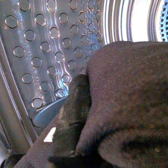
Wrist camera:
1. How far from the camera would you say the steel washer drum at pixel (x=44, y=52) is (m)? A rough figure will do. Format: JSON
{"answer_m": 0.27}
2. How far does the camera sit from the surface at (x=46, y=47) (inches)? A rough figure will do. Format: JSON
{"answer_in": 11}
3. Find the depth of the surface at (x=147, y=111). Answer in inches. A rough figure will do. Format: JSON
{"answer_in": 2}
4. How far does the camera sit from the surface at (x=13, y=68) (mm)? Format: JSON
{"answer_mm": 221}
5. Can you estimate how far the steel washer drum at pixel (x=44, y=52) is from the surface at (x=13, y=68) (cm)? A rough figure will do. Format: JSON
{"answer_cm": 7}
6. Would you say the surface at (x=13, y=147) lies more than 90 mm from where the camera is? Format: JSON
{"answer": true}
